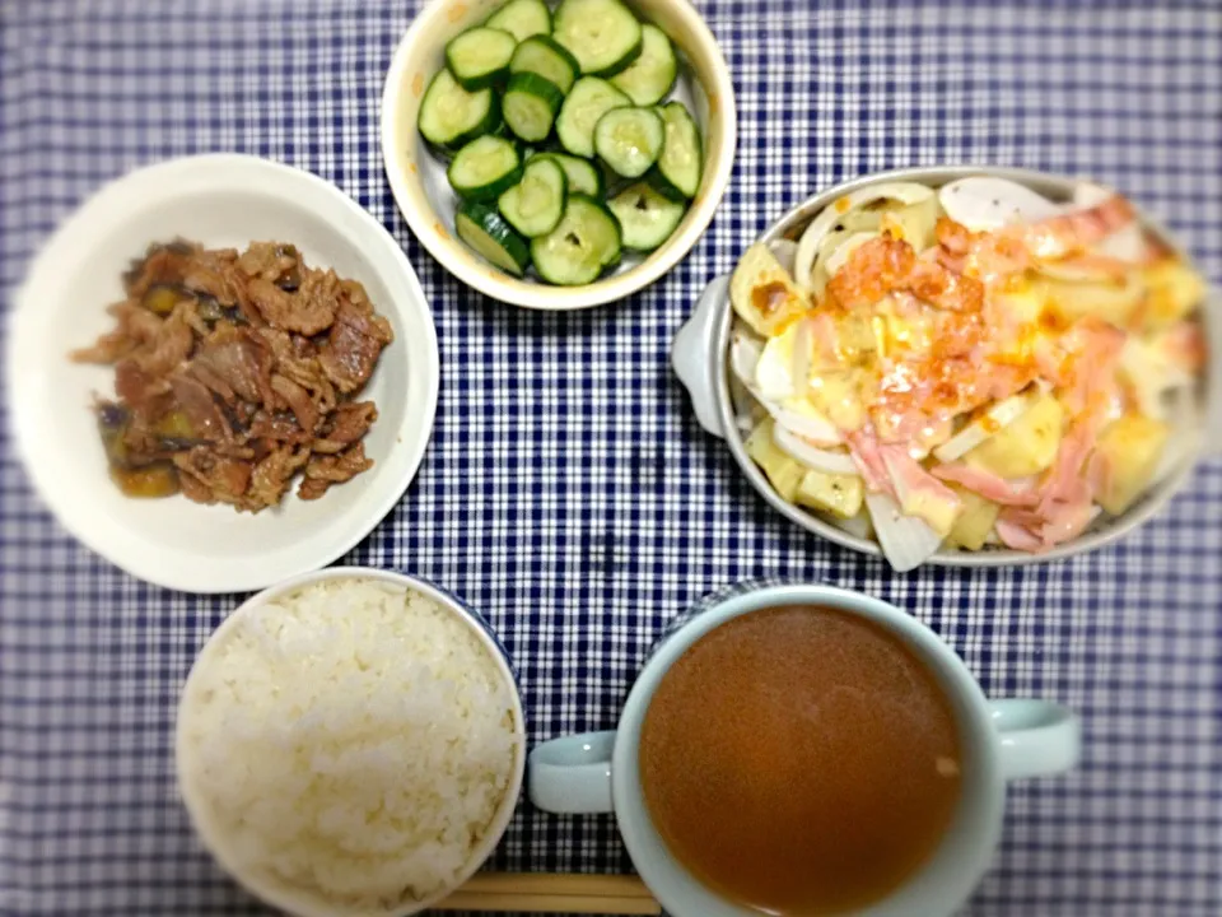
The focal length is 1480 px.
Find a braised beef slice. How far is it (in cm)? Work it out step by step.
Location: (354, 347)
Edge pixels: (339, 389), (367, 310)
Apparent size = √((367 − 339)² + (389 − 310)²) = 84 px
Actual size ≈ 3.1 cm
Distance from the camera = focal length × actual size ÷ apparent size = 1480 × 3.1 ÷ 84 = 54.6 cm
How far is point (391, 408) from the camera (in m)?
0.550
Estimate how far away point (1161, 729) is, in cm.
51.4
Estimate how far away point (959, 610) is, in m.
0.573
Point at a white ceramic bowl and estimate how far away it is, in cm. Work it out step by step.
Location: (84, 316)
Edge pixels: (203, 591), (218, 156)
Apparent size = √((218 − 203)² + (591 − 156)²) = 435 px
Actual size ≈ 15.5 cm
Distance from the camera = focal length × actual size ÷ apparent size = 1480 × 15.5 ÷ 435 = 52.7 cm
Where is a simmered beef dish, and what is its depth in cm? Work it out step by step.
Location: (236, 376)
Edge pixels: (98, 404), (388, 343)
Apparent size = √((388 − 98)² + (404 − 343)²) = 296 px
Actual size ≈ 10.7 cm
Distance from the camera = focal length × actual size ÷ apparent size = 1480 × 10.7 ÷ 296 = 53.5 cm
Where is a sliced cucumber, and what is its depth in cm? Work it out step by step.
Location: (679, 156)
Edge pixels: (677, 199), (679, 102)
Apparent size = √((679 − 677)² + (199 − 102)²) = 97 px
Actual size ≈ 3.5 cm
Distance from the camera = focal length × actual size ÷ apparent size = 1480 × 3.5 ÷ 97 = 53.4 cm
